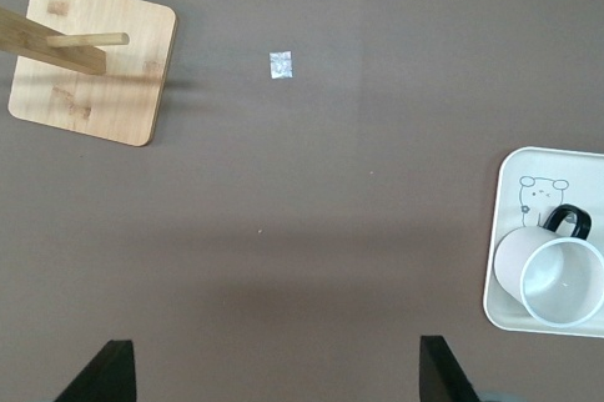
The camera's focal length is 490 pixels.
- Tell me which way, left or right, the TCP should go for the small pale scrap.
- Left, no doubt.
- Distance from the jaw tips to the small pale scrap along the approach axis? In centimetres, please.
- It's 40.6 centimeters.
